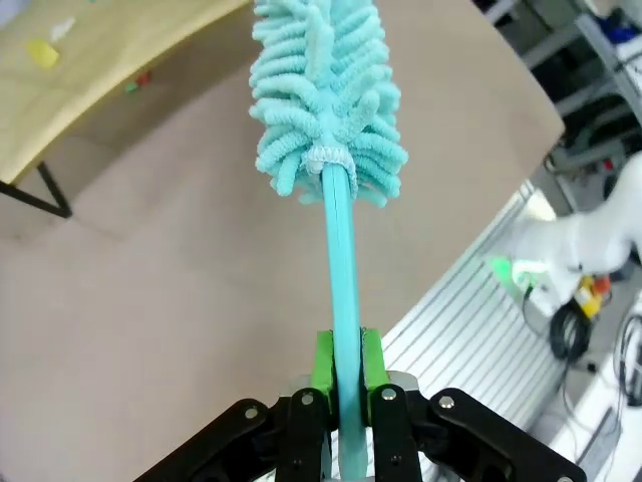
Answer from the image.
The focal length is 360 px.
What's the z-distance of the shelf board @ (91, 81) from the camera?
260 millimeters
How far does the spot at (283, 294) lie from the point of view of this shot?
452 millimeters
Where along the depth axis is the duster handle @ (343, 291), counting from the camera?
123 millimeters
Say how far the shelf board @ (91, 81) is from the duster handle @ (343, 291).
307 millimeters
Which one's nearer, the spot at (96, 291) or the spot at (589, 455)?
the spot at (96, 291)
dist the spot at (346, 284) to the spot at (96, 291)?
401 millimeters
closest to cam between the spot at (266, 183) and the spot at (319, 424)?
the spot at (319, 424)
Depth estimate for the spot at (346, 284), please.
123 millimeters
